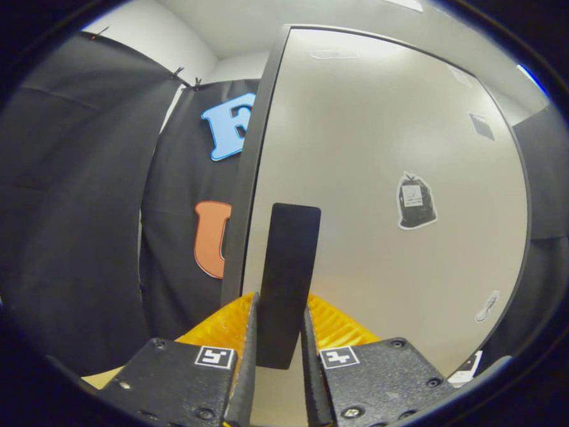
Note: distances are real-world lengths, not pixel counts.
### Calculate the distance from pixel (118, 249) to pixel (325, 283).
0.715 m.

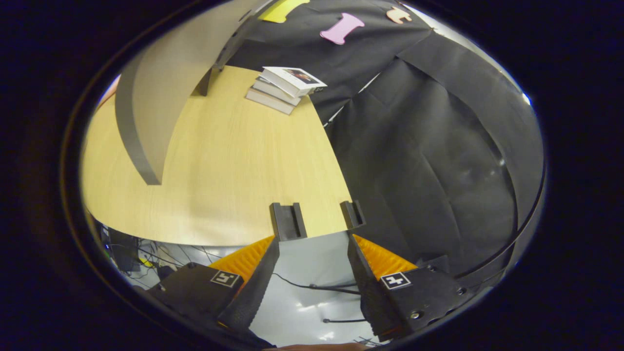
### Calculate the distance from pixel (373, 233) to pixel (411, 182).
0.551 m.

